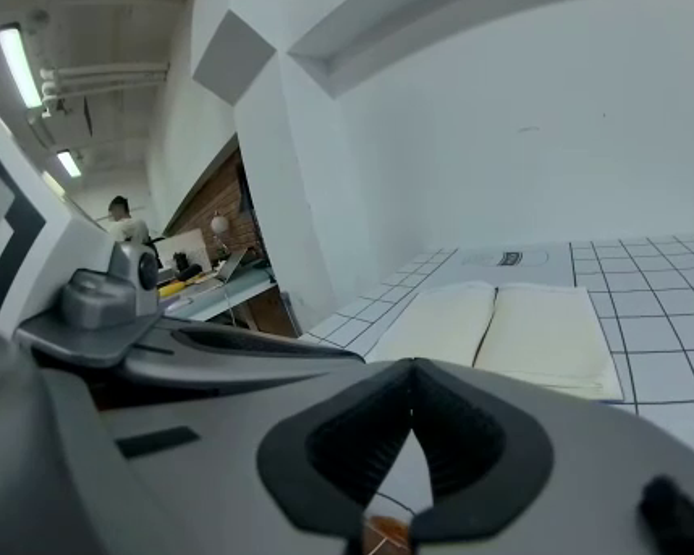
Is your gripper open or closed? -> Your gripper looks closed, with its finger tips meeting.
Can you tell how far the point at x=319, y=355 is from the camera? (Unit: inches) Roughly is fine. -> 5
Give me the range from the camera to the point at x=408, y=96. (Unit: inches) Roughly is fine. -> 21
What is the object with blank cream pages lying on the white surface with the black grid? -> An open notebook
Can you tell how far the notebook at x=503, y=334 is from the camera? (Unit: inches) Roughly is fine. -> 10
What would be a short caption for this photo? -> Gripper near an open notebook
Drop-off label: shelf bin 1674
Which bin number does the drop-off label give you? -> The label gives bin number 1674.
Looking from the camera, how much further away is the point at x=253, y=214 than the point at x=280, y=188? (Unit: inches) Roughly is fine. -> 14
